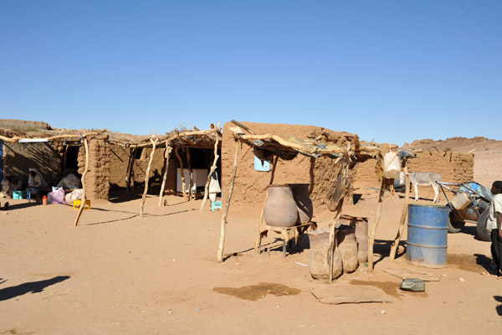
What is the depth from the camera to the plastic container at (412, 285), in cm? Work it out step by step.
Edges: (399, 285), (425, 285)
True size across the view ≈ 33.2 cm
Size in the image = 425 − 399 = 26 px
Focal length ≈ 370 px
Depth = focal length × true size ÷ size in the image = 370 × 33.2 ÷ 26 = 472.5 cm
